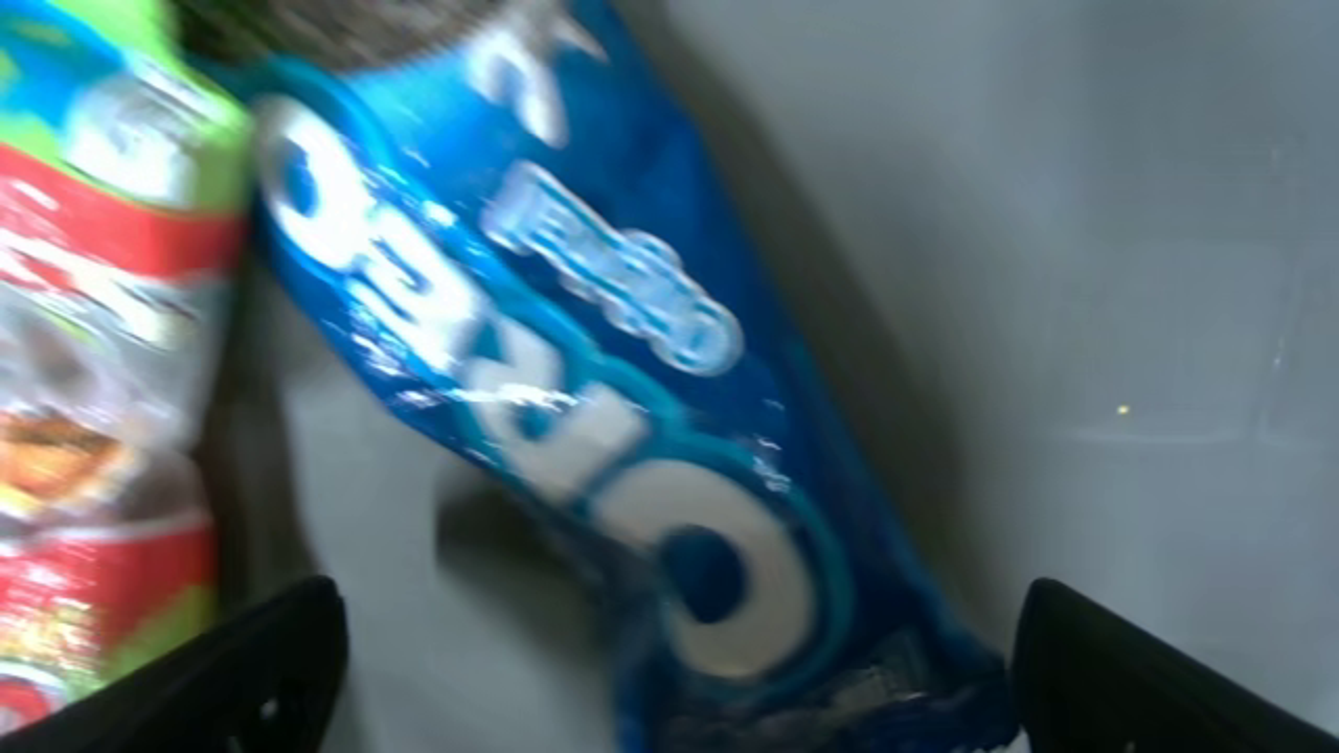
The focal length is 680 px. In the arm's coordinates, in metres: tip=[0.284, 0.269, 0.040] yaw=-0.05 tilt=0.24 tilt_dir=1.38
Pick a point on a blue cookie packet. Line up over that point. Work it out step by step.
Blue cookie packet: pixel (517, 264)
Going straight down, the gripper lands at: (664, 619)
Offset right in the image: about -0.017 m
Offset up in the image: about 0.048 m
Image right, in the arm's axes = (cos(yaw), sin(yaw)) = (cos(-0.05), sin(-0.05)) = (0.999, -0.050)
Image up, in the arm's axes = (-sin(yaw), cos(yaw)) = (0.050, 0.999)
Move = offset right * image right + offset up * image up = -0.017 * (0.999, -0.050) + 0.048 * (0.050, 0.999) = (-0.015, 0.049) m
Goal = tip + move = (0.284, 0.269) + (-0.015, 0.049) = (0.269, 0.318) m
Distance to move = sqrt((-0.015)^2 + 0.049^2) = 0.051 m
Lined up before the move (within 0.02 m)? 0.051 >= 0.02, so no
